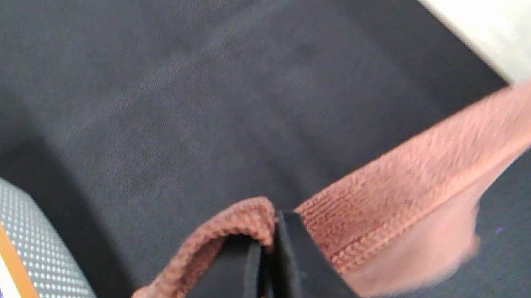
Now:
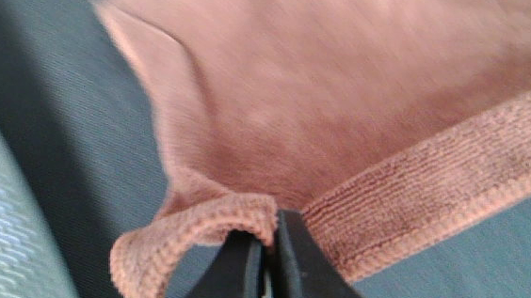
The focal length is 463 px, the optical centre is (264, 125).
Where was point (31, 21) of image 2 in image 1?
[98, 182]
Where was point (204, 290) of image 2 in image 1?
on the gripper
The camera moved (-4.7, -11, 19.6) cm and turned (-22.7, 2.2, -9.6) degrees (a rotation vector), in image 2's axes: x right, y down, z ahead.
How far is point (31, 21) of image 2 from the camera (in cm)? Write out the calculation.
Same point in image 1: (98, 182)
Lens distortion: small
With the camera's turn undone = (98, 182) rotated by (22.7, -2.2, 9.6) degrees = (78, -37)
Parallax in y = -37 - 21 = -58 px
Pixels from centre = -37 - 125 = -162 px
Depth = (focal length * move down - pixels from centre * move ahead) / parallax = (463 * (-11) - (-162) * 19.6) / (-58) = (-5093 - (-3175.2)) / (-58) = -1917.8 / (-58) = 33.1 cm
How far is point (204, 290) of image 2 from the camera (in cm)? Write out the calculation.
Same point in image 1: it moves with the camera, so can't triangulate
Depth by eye ~ 8.2 cm
